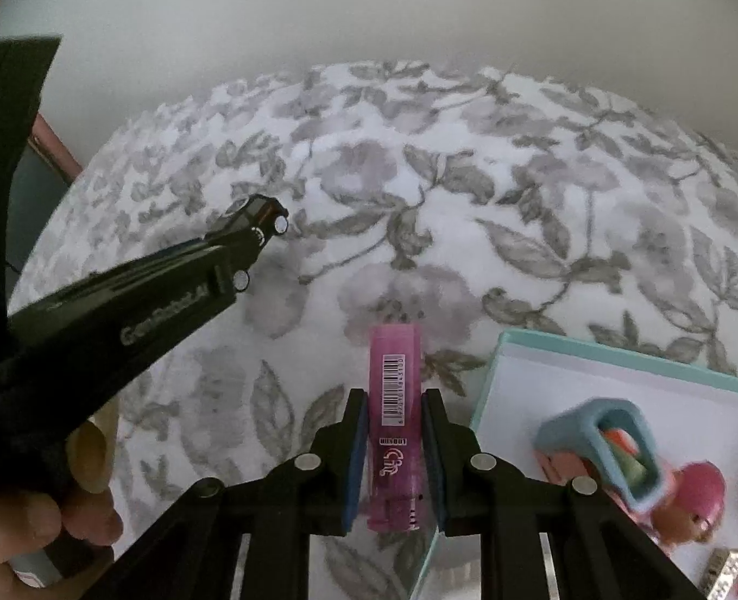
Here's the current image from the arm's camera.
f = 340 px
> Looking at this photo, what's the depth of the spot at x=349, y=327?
18.0 centimetres
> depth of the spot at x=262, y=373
18.1 centimetres
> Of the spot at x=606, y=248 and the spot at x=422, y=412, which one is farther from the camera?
the spot at x=606, y=248
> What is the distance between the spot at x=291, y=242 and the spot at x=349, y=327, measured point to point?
7.7 centimetres
